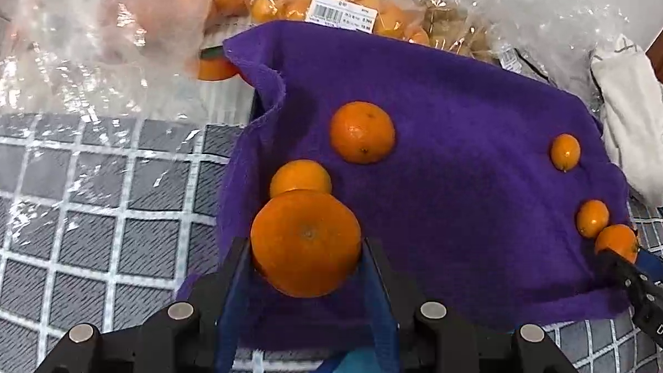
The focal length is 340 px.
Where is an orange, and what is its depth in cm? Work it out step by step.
Location: (303, 236)
Endpoints: (266, 203), (343, 280)
Apparent size = √((343 − 266)² + (280 − 203)²) = 109 px
Physical size ≈ 3.7 cm
Distance = focal length × physical size ÷ apparent size = 340 × 3.7 ÷ 109 = 11.5 cm
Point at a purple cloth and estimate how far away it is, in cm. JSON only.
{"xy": [469, 206], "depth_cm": 21.5}
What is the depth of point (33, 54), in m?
0.174
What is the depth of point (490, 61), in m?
0.274
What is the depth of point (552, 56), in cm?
32.4
